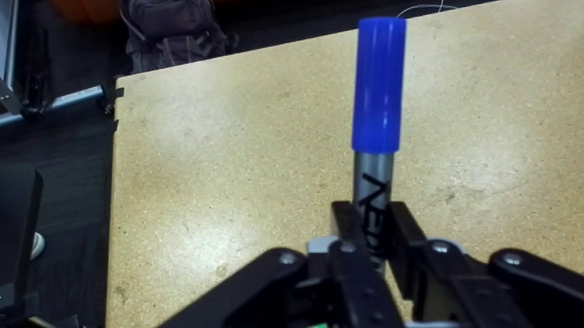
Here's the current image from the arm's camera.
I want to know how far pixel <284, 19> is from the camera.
1712 mm
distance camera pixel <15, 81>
1483 mm
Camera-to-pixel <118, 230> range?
424 mm
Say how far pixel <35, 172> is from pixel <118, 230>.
91 mm
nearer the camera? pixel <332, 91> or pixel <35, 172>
pixel <35, 172>
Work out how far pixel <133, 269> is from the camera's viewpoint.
395 mm
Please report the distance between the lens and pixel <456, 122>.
477 mm
